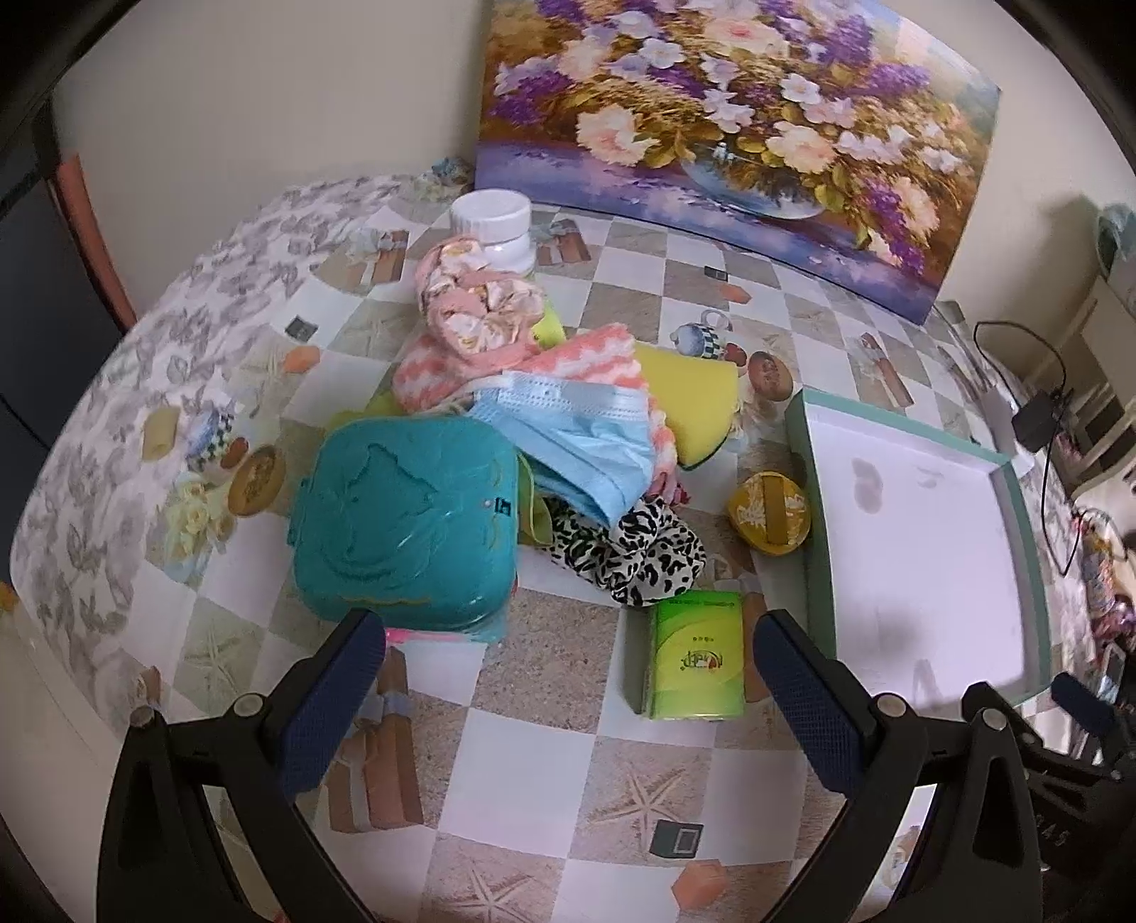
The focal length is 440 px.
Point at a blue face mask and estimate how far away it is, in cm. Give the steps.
Pixel: (583, 441)
Opposite edges: (520, 372), (648, 486)
Size in pixels = √((648 − 520)² + (486 − 372)²) = 171 px
Actual size ≈ 8.1 cm
Distance from the camera = focal length × actual size ÷ size in pixels = 440 × 8.1 ÷ 171 = 20.8 cm
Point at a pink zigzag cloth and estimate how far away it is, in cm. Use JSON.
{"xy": [526, 363], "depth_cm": 20.7}
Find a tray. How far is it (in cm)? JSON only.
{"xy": [806, 453], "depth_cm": 24.2}
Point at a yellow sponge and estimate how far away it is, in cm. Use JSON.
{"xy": [689, 405], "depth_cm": 22.3}
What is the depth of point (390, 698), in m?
0.18
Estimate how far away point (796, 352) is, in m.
0.33
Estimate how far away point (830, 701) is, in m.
0.07
